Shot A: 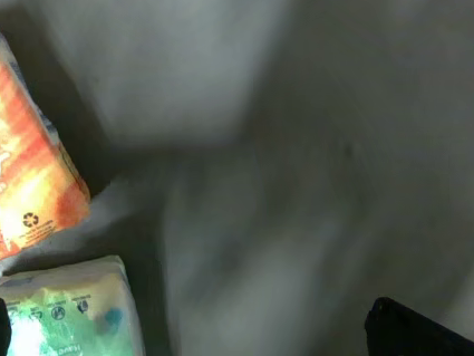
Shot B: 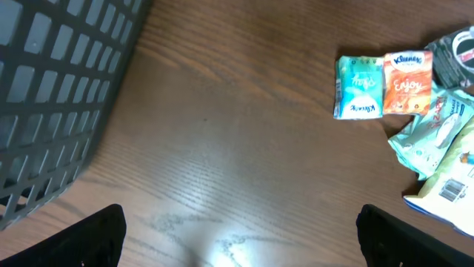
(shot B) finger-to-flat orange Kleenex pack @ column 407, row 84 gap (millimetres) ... 284
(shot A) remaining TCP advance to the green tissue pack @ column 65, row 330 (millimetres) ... 20
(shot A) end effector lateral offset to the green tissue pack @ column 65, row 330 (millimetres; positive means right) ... -40
